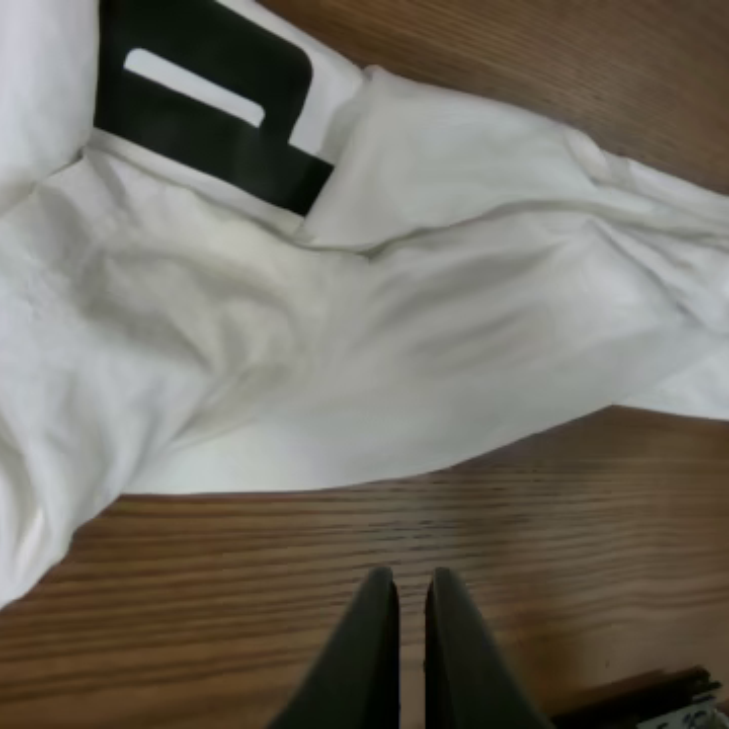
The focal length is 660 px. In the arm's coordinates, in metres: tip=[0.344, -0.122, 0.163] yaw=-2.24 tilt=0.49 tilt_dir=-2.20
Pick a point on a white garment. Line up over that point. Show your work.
White garment: pixel (140, 351)
Spot straight below the gripper: (207, 303)
Error right in the picture ≈ -0.023 m
Error up in the picture ≈ -0.005 m
Picture right, in the arm's axes = (cos(yaw), sin(yaw)) = (cos(-2.24), sin(-2.24)) = (-0.620, -0.784)
Picture up, in the arm's axes = (-sin(yaw), cos(yaw)) = (0.784, -0.620)
Move = error right · picture right + error up · picture up = -0.023 · (-0.620, -0.784) + (-0.005) · (0.784, -0.620) = (0.010, 0.021) m
Target = tip + move = (0.344, -0.122) + (0.010, 0.021) = (0.354, -0.101) m
Length of the move = √(0.010² + 0.021²) = 0.023 m
Lined up before the move (within 0.02 m)? 0.023 ≥ 0.02, so no
